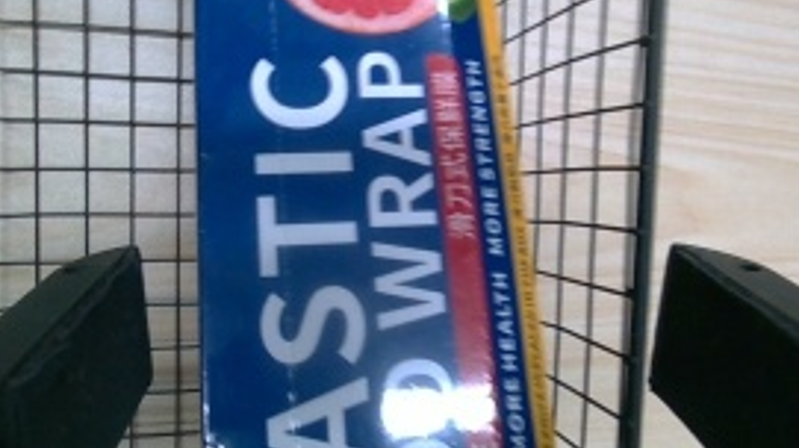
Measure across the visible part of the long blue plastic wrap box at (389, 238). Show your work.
Physical span ≈ 4.8 cm
Edges: (197, 244), (530, 234)
Span in pixels = sqrt((530 - 197)^2 + (244 - 234)^2) = 333 px
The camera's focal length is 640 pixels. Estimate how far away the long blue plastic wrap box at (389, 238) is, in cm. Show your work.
Depth = focal length * physical span / span in pixels = 640 * 4.8 / 333 = 9.2 cm
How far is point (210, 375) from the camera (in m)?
0.081
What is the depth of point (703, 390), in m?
0.086
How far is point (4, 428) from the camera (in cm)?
6.2
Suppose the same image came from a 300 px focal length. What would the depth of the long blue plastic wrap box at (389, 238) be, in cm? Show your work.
Depth = focal length * physical span / span in pixels = 300 * 4.8 / 333 = 4.3 cm
